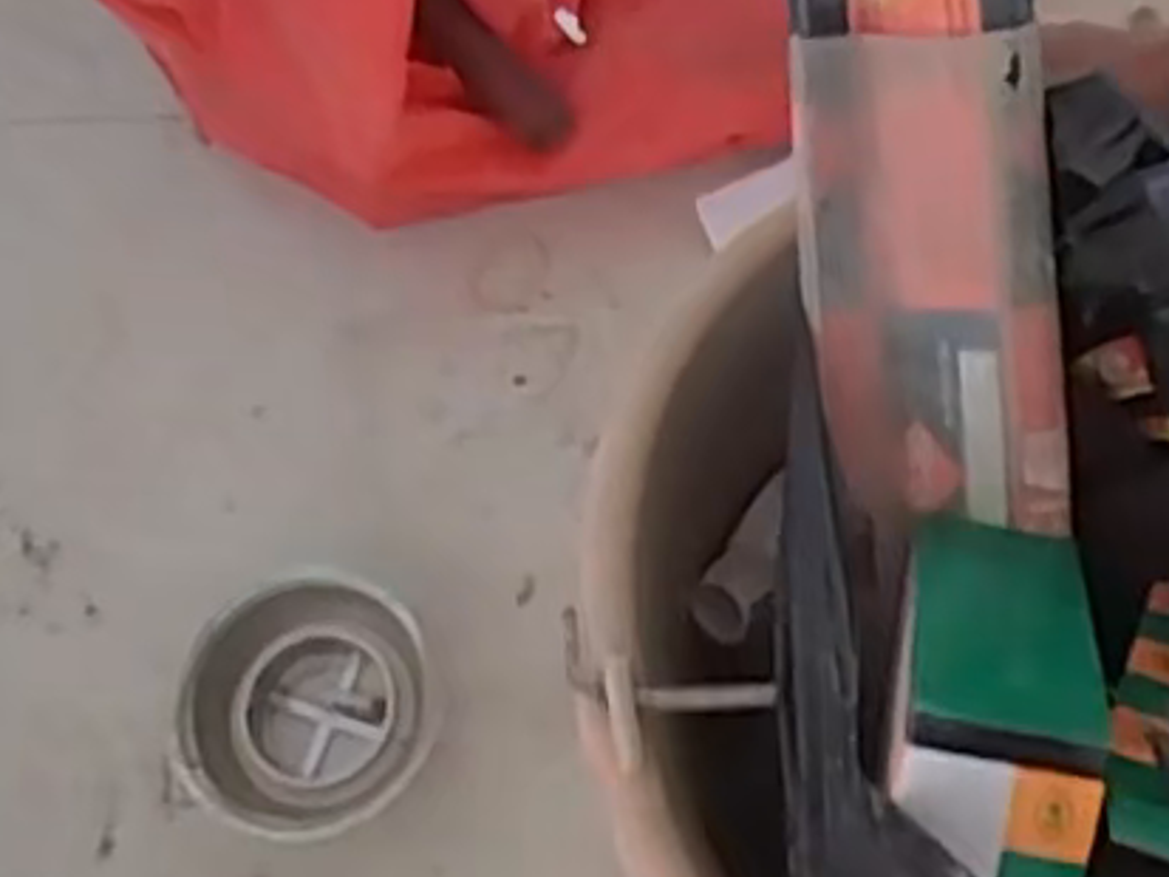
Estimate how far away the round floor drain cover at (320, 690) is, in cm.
62.2
